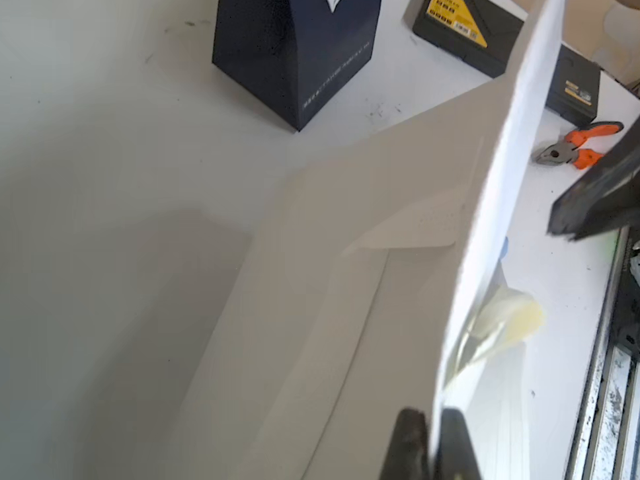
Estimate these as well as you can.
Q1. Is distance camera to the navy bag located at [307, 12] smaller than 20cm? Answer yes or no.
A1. no

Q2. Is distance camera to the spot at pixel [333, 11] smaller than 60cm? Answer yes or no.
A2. yes

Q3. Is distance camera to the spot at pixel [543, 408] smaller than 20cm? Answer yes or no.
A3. no

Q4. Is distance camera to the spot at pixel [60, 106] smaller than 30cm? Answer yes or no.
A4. no

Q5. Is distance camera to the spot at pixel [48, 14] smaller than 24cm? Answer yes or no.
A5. no

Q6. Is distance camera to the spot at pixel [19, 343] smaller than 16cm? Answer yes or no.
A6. no

